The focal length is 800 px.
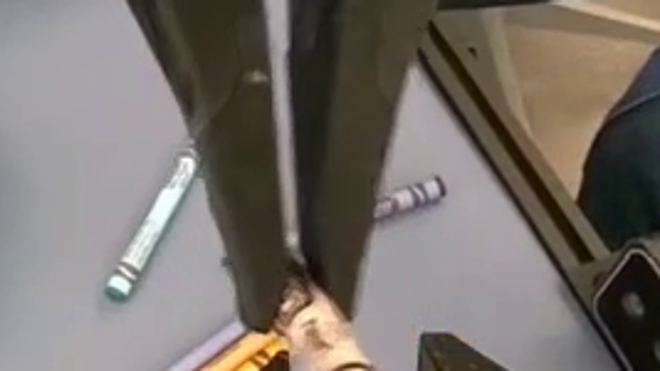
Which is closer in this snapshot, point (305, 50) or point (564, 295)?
point (305, 50)

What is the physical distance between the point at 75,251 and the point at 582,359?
0.20 metres

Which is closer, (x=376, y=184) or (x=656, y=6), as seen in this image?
(x=376, y=184)

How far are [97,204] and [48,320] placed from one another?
5.5 centimetres

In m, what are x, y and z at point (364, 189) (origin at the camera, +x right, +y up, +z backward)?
(0.005, -0.001, -0.133)

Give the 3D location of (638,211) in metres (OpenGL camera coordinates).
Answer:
(0.208, -0.019, -0.563)

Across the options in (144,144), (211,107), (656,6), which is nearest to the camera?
(211,107)

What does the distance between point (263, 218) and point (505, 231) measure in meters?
0.20

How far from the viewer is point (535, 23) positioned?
131.0cm

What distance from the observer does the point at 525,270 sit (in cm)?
30.6

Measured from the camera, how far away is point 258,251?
0.13 meters

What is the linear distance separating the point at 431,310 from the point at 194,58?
0.640ft

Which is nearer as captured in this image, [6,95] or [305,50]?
[305,50]

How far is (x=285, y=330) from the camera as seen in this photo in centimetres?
12.7

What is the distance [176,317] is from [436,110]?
143 millimetres

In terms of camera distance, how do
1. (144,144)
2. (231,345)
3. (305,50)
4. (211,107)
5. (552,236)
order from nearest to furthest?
1. (211,107)
2. (305,50)
3. (231,345)
4. (552,236)
5. (144,144)

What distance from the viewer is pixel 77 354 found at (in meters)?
0.29

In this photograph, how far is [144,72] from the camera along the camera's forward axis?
1.208 feet

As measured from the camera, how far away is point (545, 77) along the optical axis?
1317mm

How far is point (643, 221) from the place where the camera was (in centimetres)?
55.9

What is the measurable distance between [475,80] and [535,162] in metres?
0.05

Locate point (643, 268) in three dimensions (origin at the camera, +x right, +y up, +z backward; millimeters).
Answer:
(94, -25, -248)

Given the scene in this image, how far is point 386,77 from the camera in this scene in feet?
0.43
